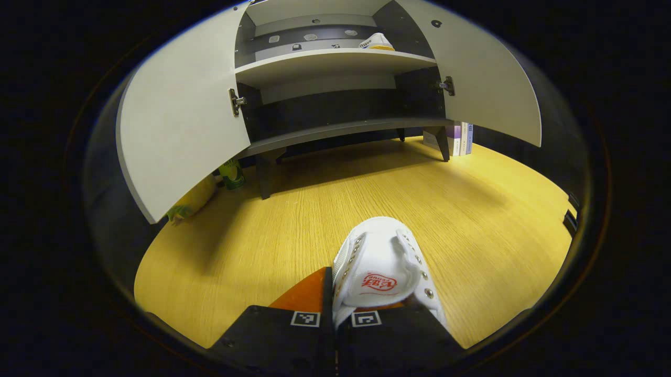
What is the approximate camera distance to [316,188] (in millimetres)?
359

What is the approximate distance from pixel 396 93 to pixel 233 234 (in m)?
0.696

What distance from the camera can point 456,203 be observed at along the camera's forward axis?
237 millimetres

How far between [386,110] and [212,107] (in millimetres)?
563

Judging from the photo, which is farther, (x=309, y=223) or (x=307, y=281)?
(x=309, y=223)

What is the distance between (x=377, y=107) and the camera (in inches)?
20.78

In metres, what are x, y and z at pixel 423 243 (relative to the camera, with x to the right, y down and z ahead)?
(0.115, 0.079, 0.186)

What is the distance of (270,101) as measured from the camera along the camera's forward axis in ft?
1.508

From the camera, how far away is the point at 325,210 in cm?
28.6

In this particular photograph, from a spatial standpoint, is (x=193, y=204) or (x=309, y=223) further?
(x=193, y=204)

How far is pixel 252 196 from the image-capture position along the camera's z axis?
1.214 feet

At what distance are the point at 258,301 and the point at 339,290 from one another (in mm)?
123

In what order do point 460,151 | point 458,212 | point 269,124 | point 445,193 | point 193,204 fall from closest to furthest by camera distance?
1. point 458,212
2. point 445,193
3. point 193,204
4. point 460,151
5. point 269,124

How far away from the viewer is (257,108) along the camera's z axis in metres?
0.398

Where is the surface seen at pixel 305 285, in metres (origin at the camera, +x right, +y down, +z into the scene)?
(-0.023, 0.083, 0.107)

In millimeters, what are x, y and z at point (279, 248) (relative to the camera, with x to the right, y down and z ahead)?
(-80, 95, 218)

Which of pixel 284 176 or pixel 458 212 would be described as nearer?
pixel 458 212

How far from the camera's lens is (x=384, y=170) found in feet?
1.264

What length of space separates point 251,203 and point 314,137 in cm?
21.1

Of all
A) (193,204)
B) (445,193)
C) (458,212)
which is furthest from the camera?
(193,204)

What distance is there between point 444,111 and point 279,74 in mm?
429

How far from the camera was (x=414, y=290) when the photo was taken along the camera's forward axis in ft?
0.275

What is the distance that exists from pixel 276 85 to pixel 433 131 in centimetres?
49.5
